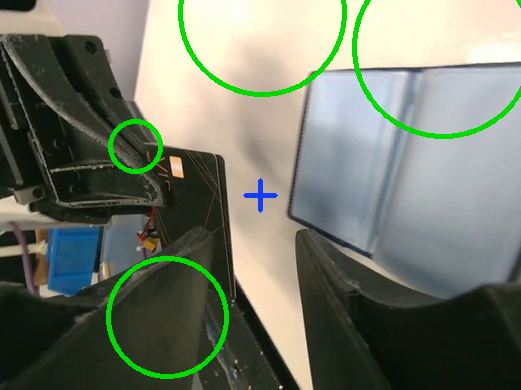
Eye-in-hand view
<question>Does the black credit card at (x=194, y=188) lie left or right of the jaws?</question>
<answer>left</answer>
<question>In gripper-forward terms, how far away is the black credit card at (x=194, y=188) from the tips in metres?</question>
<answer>0.025</answer>
